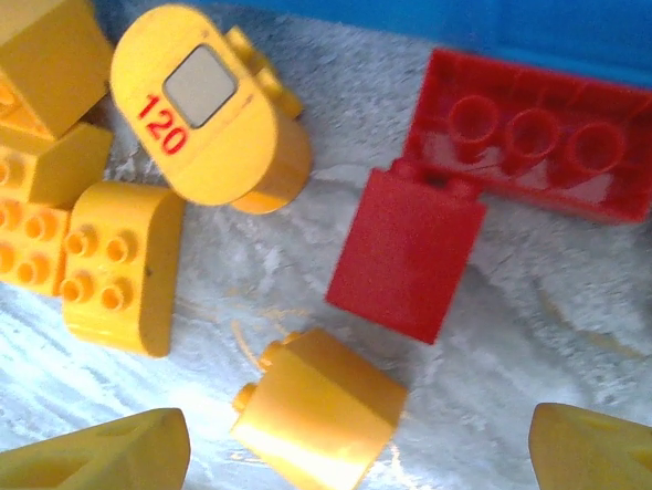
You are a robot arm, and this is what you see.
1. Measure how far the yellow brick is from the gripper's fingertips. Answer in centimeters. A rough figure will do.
~3 cm
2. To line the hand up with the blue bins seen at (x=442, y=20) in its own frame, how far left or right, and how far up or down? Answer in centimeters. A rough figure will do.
right 2 cm, up 8 cm
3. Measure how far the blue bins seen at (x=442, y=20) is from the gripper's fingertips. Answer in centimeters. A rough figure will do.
~10 cm
